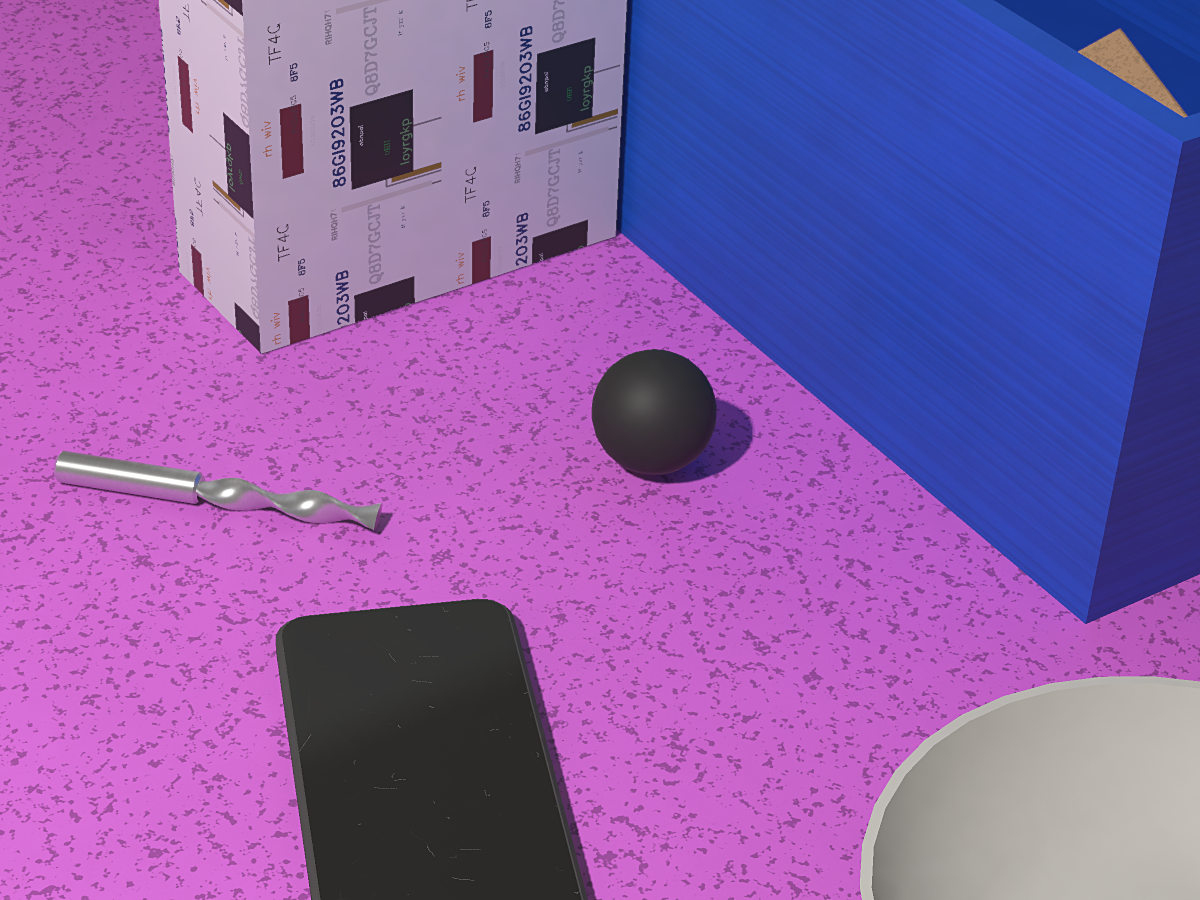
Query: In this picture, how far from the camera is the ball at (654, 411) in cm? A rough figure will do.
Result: 80 centimetres
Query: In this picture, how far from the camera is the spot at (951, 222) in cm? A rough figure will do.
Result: 77 centimetres
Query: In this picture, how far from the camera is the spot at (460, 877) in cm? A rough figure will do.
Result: 66 centimetres
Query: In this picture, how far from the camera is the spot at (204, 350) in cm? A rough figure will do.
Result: 87 centimetres
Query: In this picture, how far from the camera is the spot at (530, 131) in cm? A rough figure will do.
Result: 89 centimetres
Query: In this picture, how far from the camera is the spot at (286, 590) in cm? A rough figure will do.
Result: 77 centimetres
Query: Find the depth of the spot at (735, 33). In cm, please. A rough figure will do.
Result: 84 centimetres
